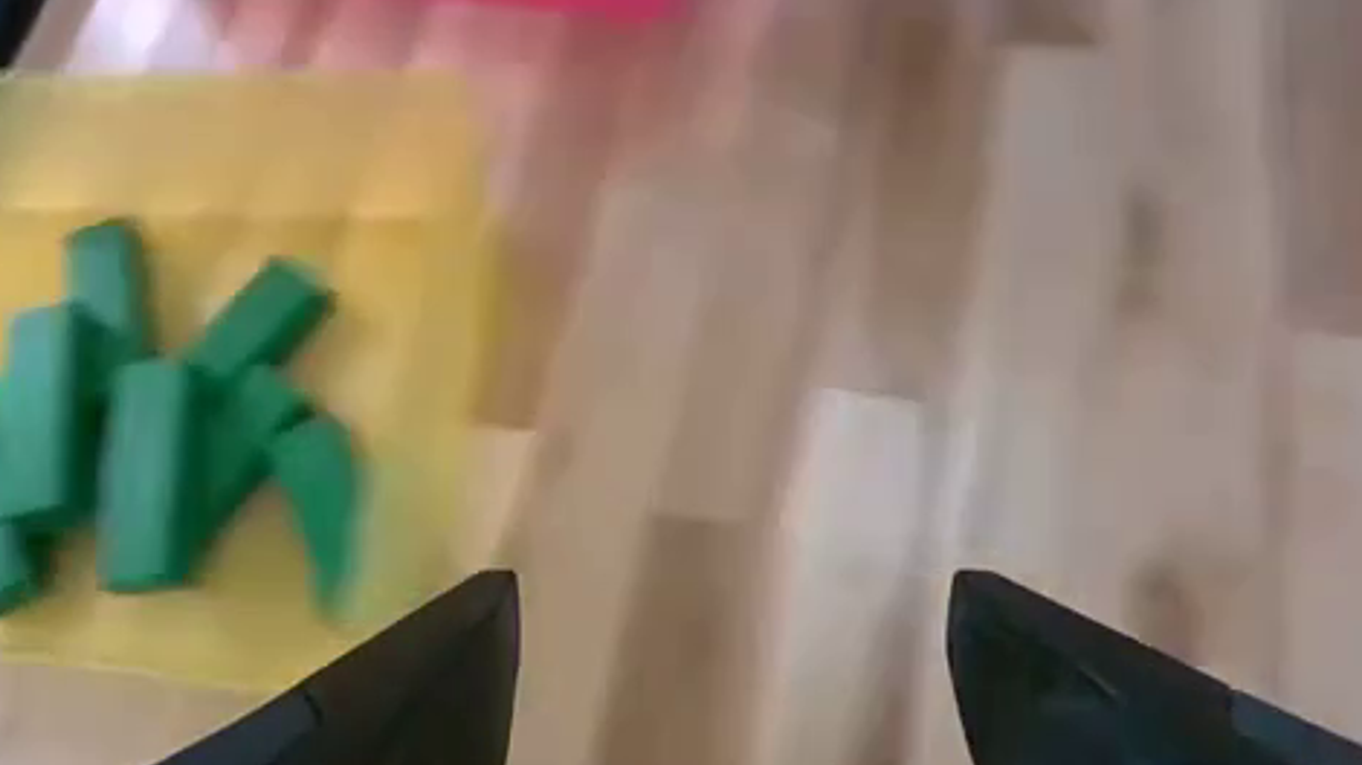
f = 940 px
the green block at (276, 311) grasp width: 28 millimetres
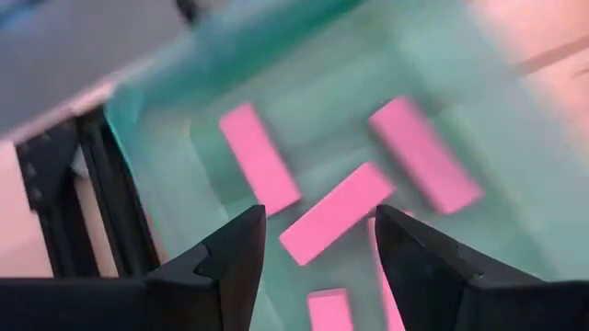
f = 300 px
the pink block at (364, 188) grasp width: 25 millimetres
